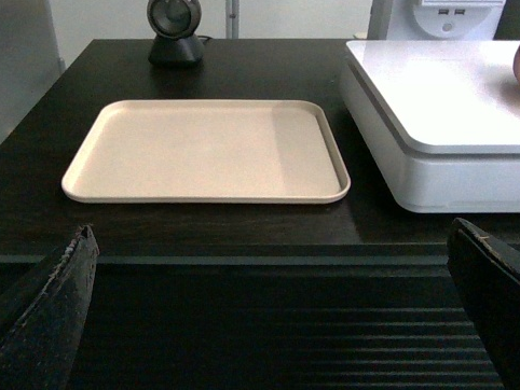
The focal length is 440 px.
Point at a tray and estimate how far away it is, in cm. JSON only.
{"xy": [191, 150], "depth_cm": 52.6}
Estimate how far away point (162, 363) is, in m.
0.46
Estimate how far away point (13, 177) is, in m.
0.48
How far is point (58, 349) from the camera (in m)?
0.08
